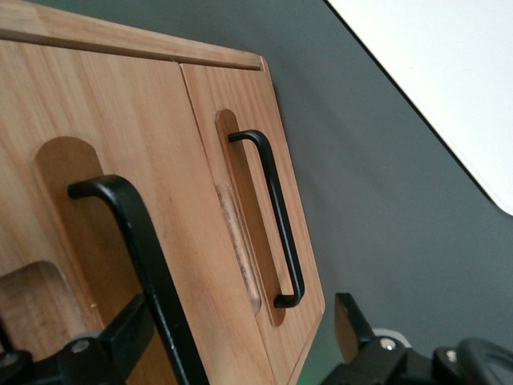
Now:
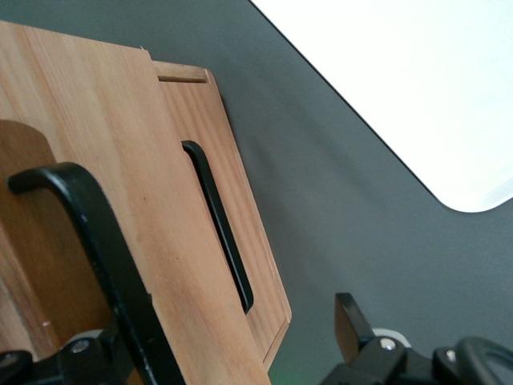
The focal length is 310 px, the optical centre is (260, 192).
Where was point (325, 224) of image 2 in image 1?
[369, 219]
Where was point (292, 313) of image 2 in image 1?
[325, 304]
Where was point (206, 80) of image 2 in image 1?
[261, 68]
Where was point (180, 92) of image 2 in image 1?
[241, 79]
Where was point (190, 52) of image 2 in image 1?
[245, 38]
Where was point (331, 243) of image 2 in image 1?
[374, 239]
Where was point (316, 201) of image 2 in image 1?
[363, 196]
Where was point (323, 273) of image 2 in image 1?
[362, 267]
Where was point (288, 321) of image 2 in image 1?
[322, 312]
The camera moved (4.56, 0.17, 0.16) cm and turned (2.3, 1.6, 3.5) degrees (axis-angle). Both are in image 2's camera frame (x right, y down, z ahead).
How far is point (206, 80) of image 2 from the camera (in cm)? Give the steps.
Same point in image 1: (261, 68)
Lens distortion: small
With the camera's turn undone = (261, 68) rotated by (-2.3, -1.6, -3.5) degrees = (245, 83)
Disparity in x = 245 - 206 = 39 px
Pixels from centre = 245 - 260 = -15 px
Depth = (focal length * move right - pixels from centre * move ahead) / disparity = (310 * 4.56 - (-15) * 0.16) / 39 = (1413.6 - (-2.4)) / 39 = 1416 / 39 = 36.3 cm
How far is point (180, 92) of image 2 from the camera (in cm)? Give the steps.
Same point in image 1: (241, 79)
Lens distortion: small
With the camera's turn undone = (241, 79) rotated by (-2.3, -1.6, -3.5) degrees = (226, 94)
Disparity in x = 226 - 180 = 46 px
Pixels from centre = 226 - 260 = -34 px
Depth = (focal length * move right - pixels from centre * move ahead) / disparity = (310 * 4.56 - (-34) * 0.16) / 46 = (1413.6 - (-5.44)) / 46 = 1419.04 / 46 = 30.8 cm
